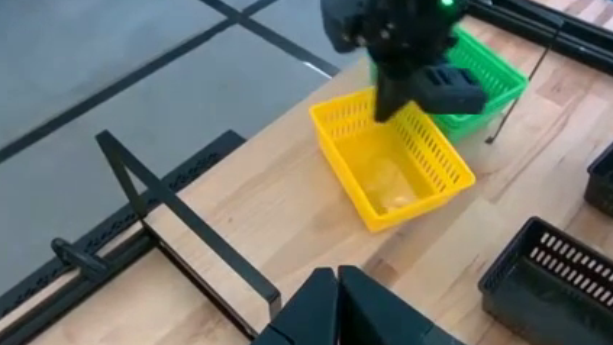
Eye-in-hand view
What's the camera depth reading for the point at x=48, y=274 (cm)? 83.2 centimeters.
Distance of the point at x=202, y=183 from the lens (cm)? 51.5 centimeters.
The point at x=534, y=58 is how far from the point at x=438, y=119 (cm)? 32.7 centimeters.
